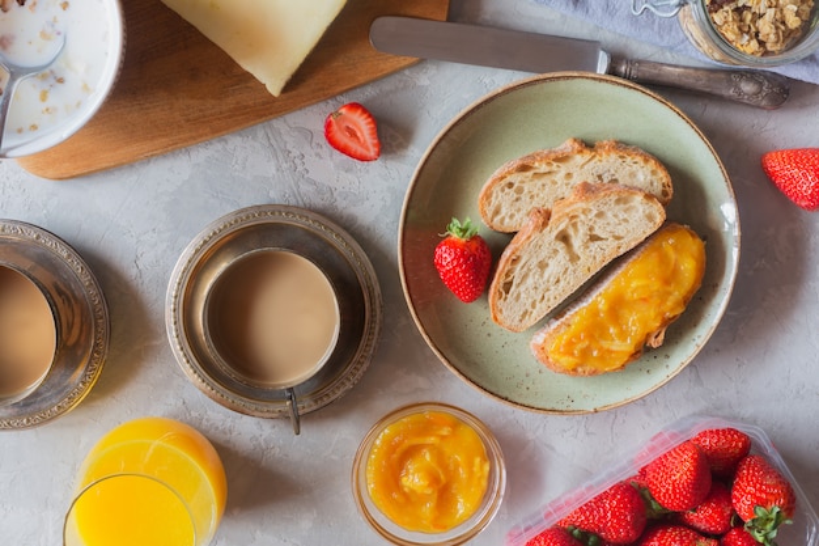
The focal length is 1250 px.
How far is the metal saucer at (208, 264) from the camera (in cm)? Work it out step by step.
Edge pixels: (164, 311), (383, 311)
Physical span ≈ 14.3 cm
Span in the image = 383 − 164 = 219 px
Distance = focal length × physical span / span in the image = 1250 × 14.3 / 219 = 81.6 cm
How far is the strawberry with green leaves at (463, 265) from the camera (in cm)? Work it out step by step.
Edge pixels: (466, 219), (466, 303)
Physical span ≈ 5.4 cm
Span in the image = 303 − 219 = 84 px
Distance = focal length × physical span / span in the image = 1250 × 5.4 / 84 = 80.4 cm
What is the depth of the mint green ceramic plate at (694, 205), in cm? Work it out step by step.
Edge pixels: (396, 247), (740, 247)
Physical span ≈ 22.4 cm
Span in the image = 740 − 396 = 344 px
Distance = focal length × physical span / span in the image = 1250 × 22.4 / 344 = 81.4 cm
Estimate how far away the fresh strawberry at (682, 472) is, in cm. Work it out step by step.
Edge pixels: (650, 494), (708, 462)
Physical span ≈ 4.3 cm
Span in the image = √((708 − 650)² + (494 − 462)²) = 66 px
Distance = focal length × physical span / span in the image = 1250 × 4.3 / 66 = 81.4 cm
